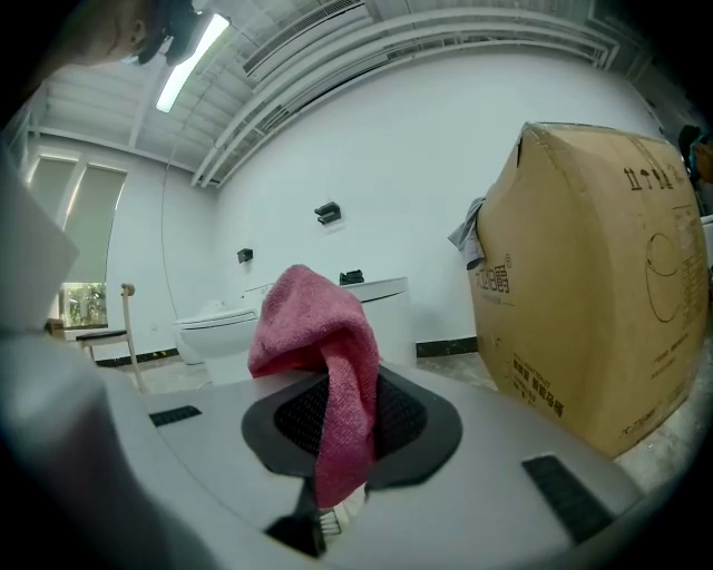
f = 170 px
- I want to know how far the cloth seen at <328, 355> is from the camera. Measure in millimetres. Leave out the unit.
= 86
- How far away from the viewer does point <453, 255> sit (millimetres)? Leave out the unit.
= 866
- Camera distance of point <330, 173> (millimetres)? Leave out the unit.
= 1193
- Depth check: which is nearer the camera, point <321, 137> or point <515, 298>?
= point <515, 298>
